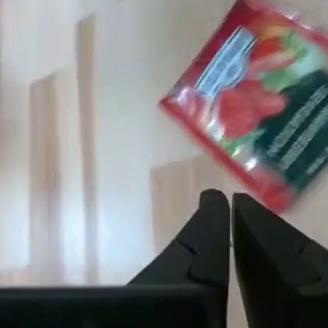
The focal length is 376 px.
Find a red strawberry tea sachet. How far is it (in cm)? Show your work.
Location: (277, 99)
Opposite edges: (219, 163), (324, 31)
Apparent span = √((324 − 219)² + (163 − 31)²) = 169 px
Actual span ≈ 6.7 cm
Distance = focal length × actual span / apparent span = 376 × 6.7 / 169 = 14.9 cm
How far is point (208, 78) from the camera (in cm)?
16.9
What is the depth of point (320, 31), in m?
0.146
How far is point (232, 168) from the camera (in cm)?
15.4
